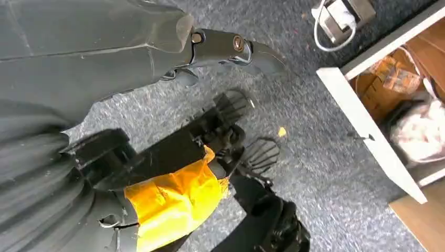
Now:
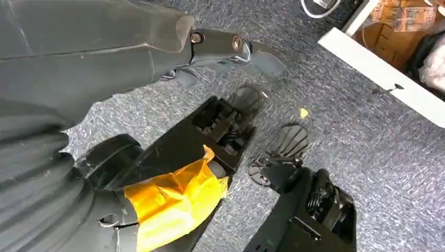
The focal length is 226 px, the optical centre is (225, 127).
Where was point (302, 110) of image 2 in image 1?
[281, 129]
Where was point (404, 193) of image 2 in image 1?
[343, 225]
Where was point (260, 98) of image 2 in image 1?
[246, 106]
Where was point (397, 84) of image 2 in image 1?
[370, 135]
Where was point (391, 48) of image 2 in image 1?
[375, 100]
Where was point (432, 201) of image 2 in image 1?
[362, 236]
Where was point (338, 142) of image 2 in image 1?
[303, 167]
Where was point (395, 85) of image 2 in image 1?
[369, 135]
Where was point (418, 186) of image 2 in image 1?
[355, 221]
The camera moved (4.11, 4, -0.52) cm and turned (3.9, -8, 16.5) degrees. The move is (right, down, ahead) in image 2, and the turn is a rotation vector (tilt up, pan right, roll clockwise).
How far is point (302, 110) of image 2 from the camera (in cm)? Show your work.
Same point in image 1: (281, 129)
Lens distortion: small
Corrected for the turn = (281, 129) rotated by (-3.9, 8, -16.5) degrees = (316, 123)
Shift in x = 316 − 302 = 14 px
Pixels from centre = 316 − 225 = 91 px
Depth = (focal length × move right − pixels from centre × move ahead) / shift = (226 × 4.11 − 91 × (-0.52)) / 14 = (928.86 − (-47.32)) / 14 = 976.18 / 14 = 69.7 cm
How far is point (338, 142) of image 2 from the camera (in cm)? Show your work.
Same point in image 1: (303, 167)
Lens distortion: small
Corrected for the turn = (303, 167) rotated by (-3.9, 8, -16.5) degrees = (352, 155)
Shift in x = 352 − 338 = 14 px
Pixels from centre = 352 − 225 = 127 px
Depth = (focal length × move right − pixels from centre × move ahead) / shift = (226 × 4.11 − 127 × (-0.52)) / 14 = (928.86 − (-66.04)) / 14 = 994.9 / 14 = 71.1 cm
